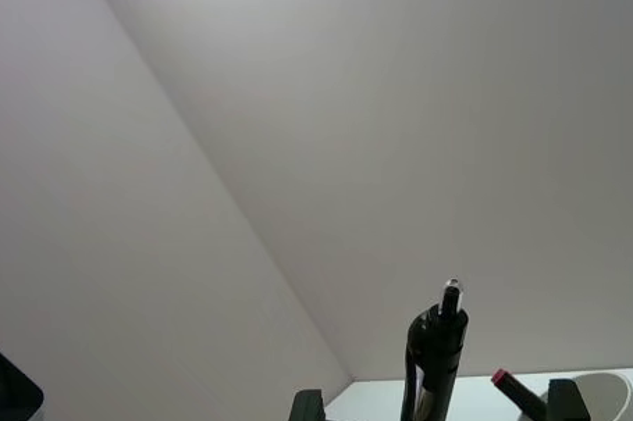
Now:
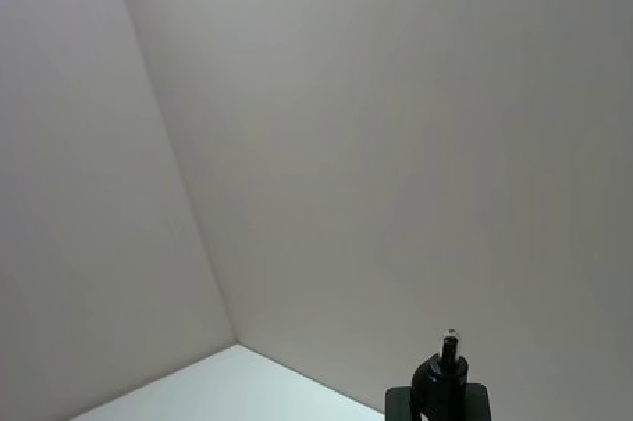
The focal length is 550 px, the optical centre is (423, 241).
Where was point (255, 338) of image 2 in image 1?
[368, 369]
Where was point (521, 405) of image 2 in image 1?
out of view
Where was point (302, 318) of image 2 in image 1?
hidden
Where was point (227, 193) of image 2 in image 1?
[313, 240]
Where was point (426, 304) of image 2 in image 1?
[530, 247]
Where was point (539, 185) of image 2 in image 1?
[600, 91]
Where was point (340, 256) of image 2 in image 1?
[437, 243]
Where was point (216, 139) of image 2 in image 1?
[292, 195]
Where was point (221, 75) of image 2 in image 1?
[286, 135]
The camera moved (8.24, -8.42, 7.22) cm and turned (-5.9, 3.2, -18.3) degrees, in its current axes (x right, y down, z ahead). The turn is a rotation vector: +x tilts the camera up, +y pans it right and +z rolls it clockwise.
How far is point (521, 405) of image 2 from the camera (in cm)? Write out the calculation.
Match in image 1: out of view, so can't triangulate
Depth ≈ 48.1 cm
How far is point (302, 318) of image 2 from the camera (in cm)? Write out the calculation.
Match in image 1: hidden, so can't triangulate
Depth ≈ 75.1 cm
